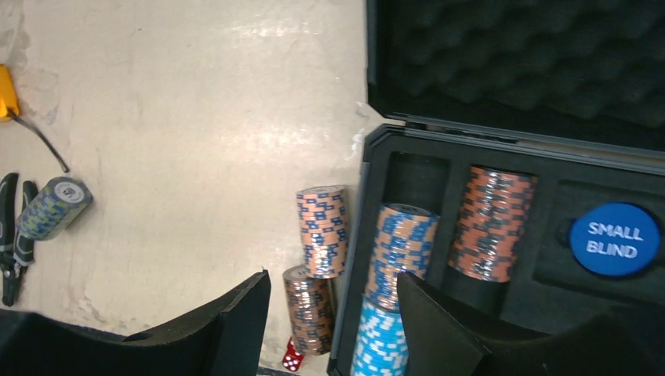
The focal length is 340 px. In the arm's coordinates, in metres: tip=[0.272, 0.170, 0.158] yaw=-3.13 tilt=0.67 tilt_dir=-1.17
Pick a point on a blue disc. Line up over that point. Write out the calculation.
Blue disc: pixel (615, 234)
Where the gripper would land: (374, 227)
Offset right in the picture: about 0.152 m
Offset up in the picture: about -0.001 m
Picture right, in the arm's axes = (cos(yaw), sin(yaw)) = (cos(-3.13), sin(-3.13)) = (-1.000, -0.012)
Picture up, in the arm's axes = (-sin(yaw), cos(yaw)) = (0.012, -1.000)
Move = offset right * picture right + offset up * picture up = 0.152 * (-1.000, -0.012) + (-0.001) * (0.012, -1.000) = (-0.152, -0.001) m
New position = tip + move = (0.272, 0.170) + (-0.152, -0.001) = (0.120, 0.169) m
Length of the move = sqrt((-0.152)^2 + (-0.001)^2) = 0.152 m
Already lined up (within 0.02 m)? 0.152 >= 0.02, so no
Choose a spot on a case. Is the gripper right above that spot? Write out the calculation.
Case: pixel (520, 82)
Where the gripper would land: (374, 227)
Offset right in the picture: about 0.086 m
Offset up in the picture: about 0.092 m
Picture right, in the arm's axes = (cos(yaw), sin(yaw)) = (cos(-3.13), sin(-3.13)) = (-1.000, -0.012)
Picture up, in the arm's axes = (-sin(yaw), cos(yaw)) = (0.012, -1.000)
Move = offset right * picture right + offset up * picture up = 0.086 * (-1.000, -0.012) + 0.092 * (0.012, -1.000) = (-0.085, -0.093) m
New position = tip + move = (0.272, 0.170) + (-0.085, -0.093) = (0.187, 0.077) m
Length of the move = sqrt((-0.085)^2 + (-0.093)^2) = 0.126 m
Lined up (within 0.02 m)? 0.126 >= 0.02, so no
